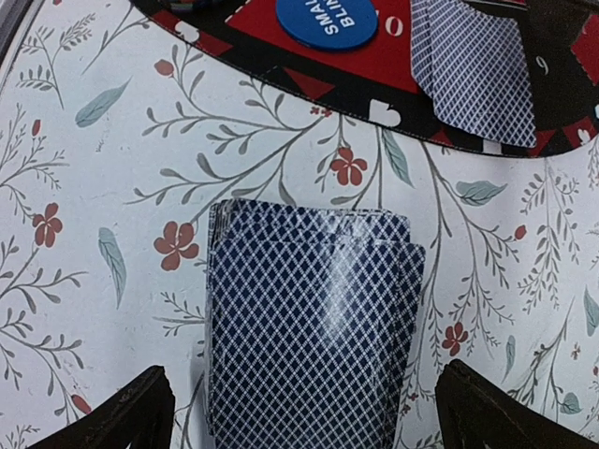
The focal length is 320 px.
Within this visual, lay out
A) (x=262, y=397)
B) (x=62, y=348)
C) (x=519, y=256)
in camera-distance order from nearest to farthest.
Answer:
(x=262, y=397), (x=62, y=348), (x=519, y=256)

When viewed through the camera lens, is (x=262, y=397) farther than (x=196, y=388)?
No

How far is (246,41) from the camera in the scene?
12.3cm

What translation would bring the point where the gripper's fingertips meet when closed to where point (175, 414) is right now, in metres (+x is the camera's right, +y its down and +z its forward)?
(-0.052, 0.026, 0.013)

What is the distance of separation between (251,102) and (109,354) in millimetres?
119

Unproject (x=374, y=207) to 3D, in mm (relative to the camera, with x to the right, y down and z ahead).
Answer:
(29, -6, 124)

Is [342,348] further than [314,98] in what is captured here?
No

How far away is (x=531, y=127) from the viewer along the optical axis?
0.125 metres

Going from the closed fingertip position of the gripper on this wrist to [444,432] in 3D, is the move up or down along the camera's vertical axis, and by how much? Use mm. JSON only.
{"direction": "down", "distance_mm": 18}

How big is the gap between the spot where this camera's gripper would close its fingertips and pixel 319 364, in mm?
14

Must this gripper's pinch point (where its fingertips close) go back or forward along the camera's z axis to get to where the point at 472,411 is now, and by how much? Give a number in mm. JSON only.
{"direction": "back", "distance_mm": 22}

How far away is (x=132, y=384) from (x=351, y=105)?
12.9cm

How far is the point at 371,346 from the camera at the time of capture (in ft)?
0.283

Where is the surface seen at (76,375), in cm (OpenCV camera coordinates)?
(-9.6, 6.6, 10.2)

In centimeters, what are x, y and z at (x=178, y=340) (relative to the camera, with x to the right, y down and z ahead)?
(-4.7, 4.5, 11.0)

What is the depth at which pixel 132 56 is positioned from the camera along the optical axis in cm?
11.9

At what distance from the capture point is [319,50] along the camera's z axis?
126 mm

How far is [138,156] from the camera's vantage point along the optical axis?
0.115 meters

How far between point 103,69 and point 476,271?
19.5cm

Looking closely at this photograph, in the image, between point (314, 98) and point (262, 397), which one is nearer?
point (262, 397)

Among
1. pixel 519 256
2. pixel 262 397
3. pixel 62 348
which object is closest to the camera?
pixel 262 397

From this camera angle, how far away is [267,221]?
0.311 feet

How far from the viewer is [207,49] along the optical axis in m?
0.121

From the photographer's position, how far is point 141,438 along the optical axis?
73 mm

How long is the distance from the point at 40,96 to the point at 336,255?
0.157 metres

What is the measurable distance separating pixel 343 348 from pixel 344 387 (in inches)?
0.51
